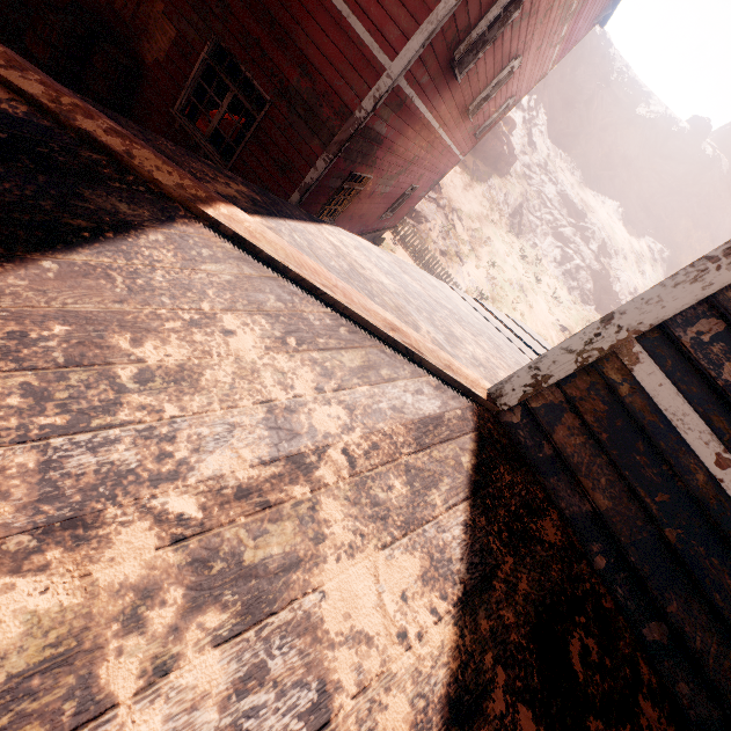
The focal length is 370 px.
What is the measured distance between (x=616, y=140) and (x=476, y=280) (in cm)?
4188

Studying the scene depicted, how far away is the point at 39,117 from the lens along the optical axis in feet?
5.44

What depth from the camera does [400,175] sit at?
10.6 m

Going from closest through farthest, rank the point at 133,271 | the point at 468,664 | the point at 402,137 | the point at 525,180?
the point at 468,664
the point at 133,271
the point at 402,137
the point at 525,180

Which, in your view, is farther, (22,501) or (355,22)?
(355,22)

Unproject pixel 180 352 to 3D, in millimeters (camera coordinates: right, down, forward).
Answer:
(-697, -48, 1398)

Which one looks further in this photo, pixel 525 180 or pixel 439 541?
pixel 525 180

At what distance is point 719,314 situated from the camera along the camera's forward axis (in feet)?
5.78

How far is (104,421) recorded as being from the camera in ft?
3.73

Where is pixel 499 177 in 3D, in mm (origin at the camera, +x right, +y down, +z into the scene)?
(12523, -17474, 34393)

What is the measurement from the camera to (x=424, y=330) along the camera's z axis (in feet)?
8.92

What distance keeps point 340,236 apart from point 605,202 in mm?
55787

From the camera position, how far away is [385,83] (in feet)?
18.3

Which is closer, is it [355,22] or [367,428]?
[367,428]

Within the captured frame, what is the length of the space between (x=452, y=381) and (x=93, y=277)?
71.4 inches

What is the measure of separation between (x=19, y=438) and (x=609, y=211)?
57.6 m

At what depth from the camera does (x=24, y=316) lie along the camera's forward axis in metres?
1.18

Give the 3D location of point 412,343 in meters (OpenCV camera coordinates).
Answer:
(0.28, -0.13, 2.20)

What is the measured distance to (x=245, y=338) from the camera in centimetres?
160

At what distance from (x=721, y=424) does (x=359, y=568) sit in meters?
1.81

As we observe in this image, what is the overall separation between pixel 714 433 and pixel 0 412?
2751 mm

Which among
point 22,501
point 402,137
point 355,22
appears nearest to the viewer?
point 22,501

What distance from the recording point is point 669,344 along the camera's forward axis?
1875 mm
